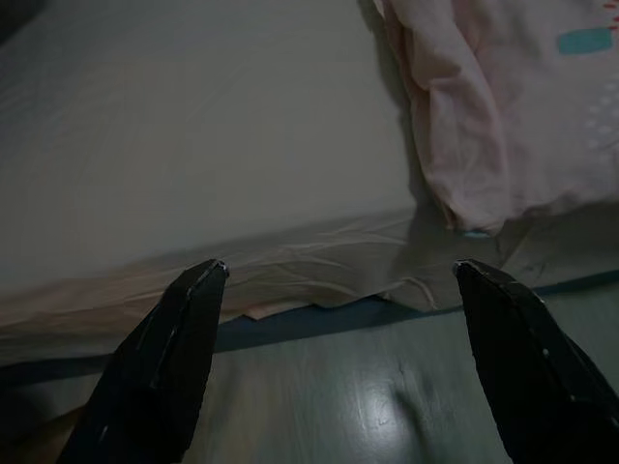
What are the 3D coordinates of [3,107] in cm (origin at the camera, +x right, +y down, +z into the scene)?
(-35.9, -14.3, 45.2)

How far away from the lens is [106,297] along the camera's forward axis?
15.34 inches

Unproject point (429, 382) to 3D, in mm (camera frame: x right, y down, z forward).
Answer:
(222, 285, 727)

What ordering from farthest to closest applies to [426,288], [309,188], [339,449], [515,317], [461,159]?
[339,449]
[426,288]
[309,188]
[461,159]
[515,317]

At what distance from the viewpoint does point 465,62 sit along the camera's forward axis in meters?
0.33

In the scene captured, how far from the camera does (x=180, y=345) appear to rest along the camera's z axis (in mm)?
75

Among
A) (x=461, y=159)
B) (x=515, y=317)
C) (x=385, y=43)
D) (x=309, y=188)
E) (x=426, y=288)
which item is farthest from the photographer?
(x=426, y=288)

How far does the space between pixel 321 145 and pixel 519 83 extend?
0.18 meters

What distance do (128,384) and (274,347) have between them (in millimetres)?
726

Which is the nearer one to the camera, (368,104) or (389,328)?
(368,104)

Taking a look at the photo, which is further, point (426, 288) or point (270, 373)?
point (270, 373)

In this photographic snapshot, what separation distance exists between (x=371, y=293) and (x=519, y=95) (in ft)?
0.91

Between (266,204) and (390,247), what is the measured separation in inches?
5.19

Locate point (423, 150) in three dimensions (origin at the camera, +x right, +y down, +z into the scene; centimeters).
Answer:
(10.3, -7.4, 35.9)

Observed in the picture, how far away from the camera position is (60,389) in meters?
0.81

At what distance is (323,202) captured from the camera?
37.2 cm

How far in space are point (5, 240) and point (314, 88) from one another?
34.8 cm

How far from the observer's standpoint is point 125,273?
0.37 meters

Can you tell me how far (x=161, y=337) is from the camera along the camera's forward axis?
73mm

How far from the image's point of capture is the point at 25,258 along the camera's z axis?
0.37 meters

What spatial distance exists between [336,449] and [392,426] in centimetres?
10.8

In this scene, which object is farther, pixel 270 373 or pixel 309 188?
pixel 270 373

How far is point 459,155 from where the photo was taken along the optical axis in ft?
1.07
